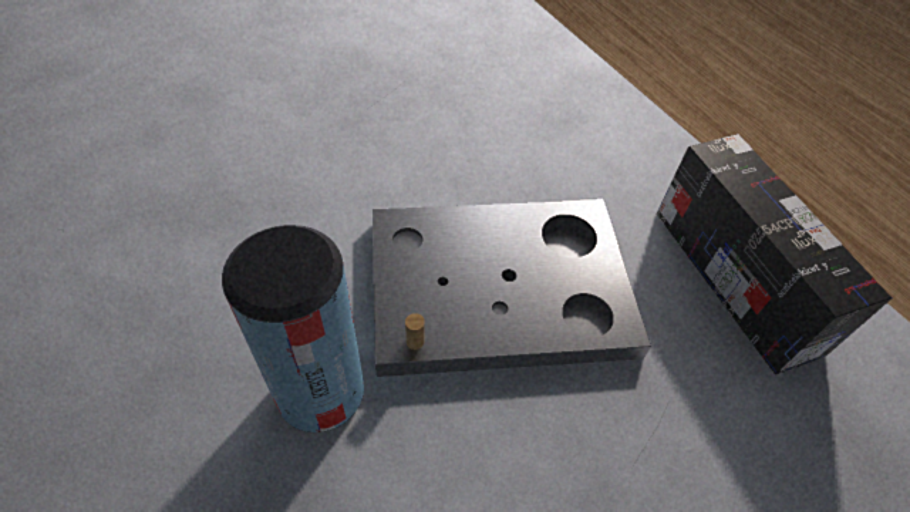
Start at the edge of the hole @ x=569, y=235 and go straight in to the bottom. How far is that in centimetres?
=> approx. 1.5 centimeters
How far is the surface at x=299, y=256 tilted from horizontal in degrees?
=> approx. 0 deg
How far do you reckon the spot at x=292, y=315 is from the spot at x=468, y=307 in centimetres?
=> approx. 16.1 centimeters
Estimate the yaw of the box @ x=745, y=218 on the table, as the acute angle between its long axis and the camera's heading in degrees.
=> approx. 24 deg
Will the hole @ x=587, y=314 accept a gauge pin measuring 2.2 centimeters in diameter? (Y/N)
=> Y
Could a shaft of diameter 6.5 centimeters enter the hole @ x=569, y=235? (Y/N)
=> N
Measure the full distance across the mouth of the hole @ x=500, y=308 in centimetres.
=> approx. 1.1 centimeters
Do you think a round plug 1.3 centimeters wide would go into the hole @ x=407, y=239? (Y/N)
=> Y
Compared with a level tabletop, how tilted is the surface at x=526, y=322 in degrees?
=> approx. 0 deg
